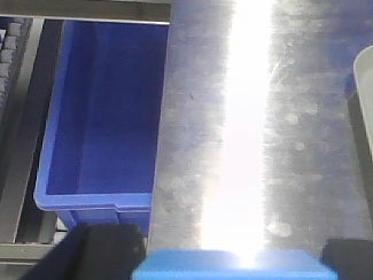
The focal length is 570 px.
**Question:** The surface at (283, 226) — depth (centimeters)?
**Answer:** Roughly 32.5 centimetres.

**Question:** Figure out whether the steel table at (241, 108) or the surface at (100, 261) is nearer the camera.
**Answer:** The surface at (100, 261).

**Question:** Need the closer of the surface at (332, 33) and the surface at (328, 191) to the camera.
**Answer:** The surface at (328, 191).

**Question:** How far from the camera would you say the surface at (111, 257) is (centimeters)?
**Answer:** Roughly 10.6 centimetres.

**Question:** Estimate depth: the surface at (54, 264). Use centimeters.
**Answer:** Roughly 10.2 centimetres.

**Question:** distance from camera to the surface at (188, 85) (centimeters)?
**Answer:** Roughly 39.7 centimetres.

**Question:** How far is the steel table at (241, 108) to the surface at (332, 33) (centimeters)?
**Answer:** Roughly 11.0 centimetres.

